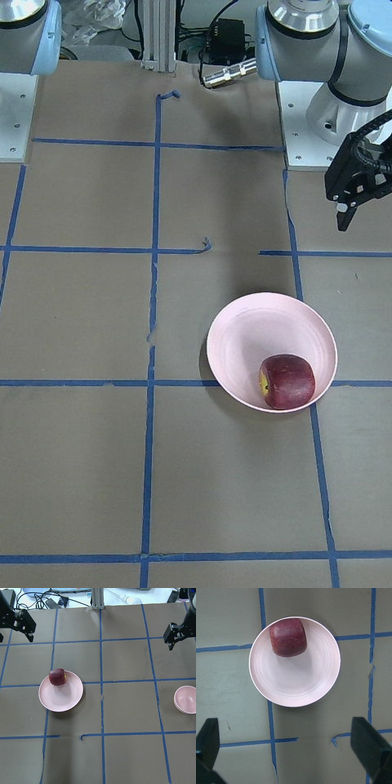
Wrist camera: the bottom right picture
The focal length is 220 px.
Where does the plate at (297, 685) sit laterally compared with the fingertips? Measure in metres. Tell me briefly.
Roughly 0.046 m to the right.
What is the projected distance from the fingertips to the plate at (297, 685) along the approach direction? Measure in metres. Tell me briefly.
Approximately 0.336 m.
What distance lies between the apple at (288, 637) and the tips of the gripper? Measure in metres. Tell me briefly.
Roughly 0.264 m.
